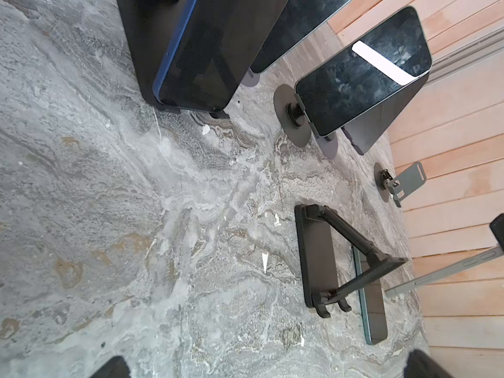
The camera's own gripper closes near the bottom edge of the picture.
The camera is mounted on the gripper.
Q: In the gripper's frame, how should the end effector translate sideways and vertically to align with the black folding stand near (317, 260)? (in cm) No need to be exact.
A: Go 6 centimetres right and 12 centimetres down.
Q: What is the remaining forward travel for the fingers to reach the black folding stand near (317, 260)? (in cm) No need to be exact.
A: Looks like 22 centimetres.
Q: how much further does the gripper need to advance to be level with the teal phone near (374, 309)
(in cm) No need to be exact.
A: 26 centimetres along the approach axis.
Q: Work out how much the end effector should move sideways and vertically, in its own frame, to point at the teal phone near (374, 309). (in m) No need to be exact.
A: Shift 0.17 metres right and 0.24 metres down.
